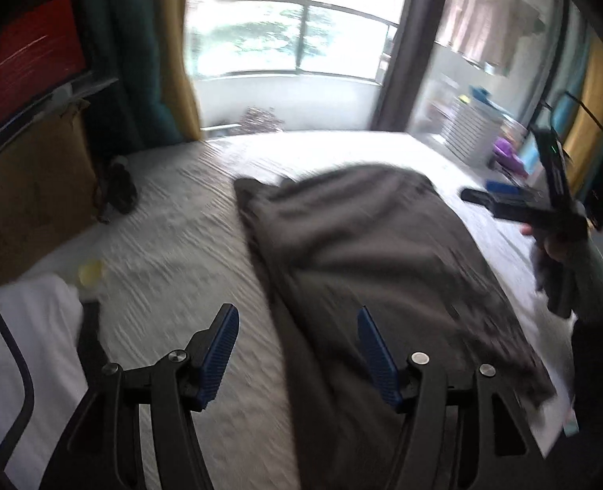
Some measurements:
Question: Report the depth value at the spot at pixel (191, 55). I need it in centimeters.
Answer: ~112.9 centimetres

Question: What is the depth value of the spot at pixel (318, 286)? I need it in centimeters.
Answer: ~17.3 centimetres

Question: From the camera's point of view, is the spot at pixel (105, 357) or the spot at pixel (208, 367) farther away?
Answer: the spot at pixel (105, 357)

